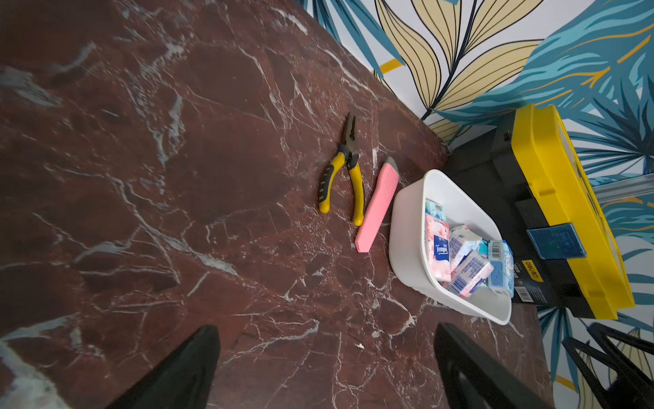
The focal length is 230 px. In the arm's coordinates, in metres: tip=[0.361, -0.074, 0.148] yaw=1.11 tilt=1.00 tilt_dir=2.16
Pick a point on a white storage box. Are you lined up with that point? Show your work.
White storage box: at (487, 304)
Going straight down, the gripper lands at: (230, 313)
Offset right in the image ≈ 0.353 m
Offset up in the image ≈ -0.002 m
Image right, in the arm's axes = (cos(yaw), sin(yaw)) = (cos(1.11), sin(1.11)) = (0.445, 0.896)
Image up, in the arm's axes = (-sin(yaw), cos(yaw)) = (-0.896, 0.445)
Move = offset right × image right + offset up × image up = 0.353 × (0.445, 0.896) + (-0.002) × (-0.896, 0.445) = (0.159, 0.315) m
Target = tip + move = (0.361, -0.074) + (0.159, 0.315) = (0.520, 0.241) m
Distance to move = √(0.159² + 0.315²) = 0.353 m
Lined up (within 0.02 m)? 0.353 ≥ 0.02, so no
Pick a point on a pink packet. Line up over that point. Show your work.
Pink packet: at (437, 229)
Going straight down, the gripper lands at: (230, 313)
Offset right in the image ≈ 0.231 m
Offset up in the image ≈ 0.087 m
Image right, in the arm's axes = (cos(yaw), sin(yaw)) = (cos(1.11), sin(1.11)) = (0.445, 0.896)
Image up, in the arm's axes = (-sin(yaw), cos(yaw)) = (-0.896, 0.445)
Move = offset right × image right + offset up × image up = 0.231 × (0.445, 0.896) + 0.087 × (-0.896, 0.445) = (0.025, 0.246) m
Target = tip + move = (0.361, -0.074) + (0.025, 0.246) = (0.386, 0.172) m
Distance to move = √(0.025² + 0.246²) = 0.247 m
Lined up to begin with (within 0.02 m)? 0.247 ≥ 0.02, so no
